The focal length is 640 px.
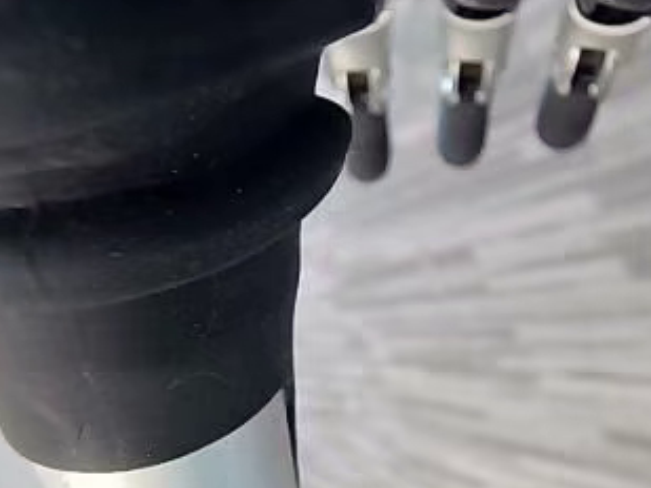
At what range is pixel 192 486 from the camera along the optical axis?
0.225 ft

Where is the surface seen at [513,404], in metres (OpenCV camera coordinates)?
(0.344, 0.298, 1.141)

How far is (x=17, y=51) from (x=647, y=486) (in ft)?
3.543

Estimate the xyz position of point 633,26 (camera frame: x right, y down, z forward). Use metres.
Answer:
(0.058, -0.041, 0.112)

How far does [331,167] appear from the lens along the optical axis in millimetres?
62

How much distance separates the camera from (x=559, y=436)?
1064 millimetres

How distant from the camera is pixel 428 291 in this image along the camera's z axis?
120.5cm

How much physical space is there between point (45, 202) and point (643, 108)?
0.683 metres

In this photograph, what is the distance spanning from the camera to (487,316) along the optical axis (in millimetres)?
1070

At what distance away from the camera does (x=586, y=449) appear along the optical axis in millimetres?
1010

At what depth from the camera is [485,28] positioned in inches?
4.57

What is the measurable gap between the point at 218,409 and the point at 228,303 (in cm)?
1.2

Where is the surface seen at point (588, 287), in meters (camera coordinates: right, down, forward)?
(0.354, 0.059, 0.820)

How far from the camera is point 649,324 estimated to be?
75.6cm

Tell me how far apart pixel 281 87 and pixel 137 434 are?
0.036 meters

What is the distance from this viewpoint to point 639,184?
2.199 feet
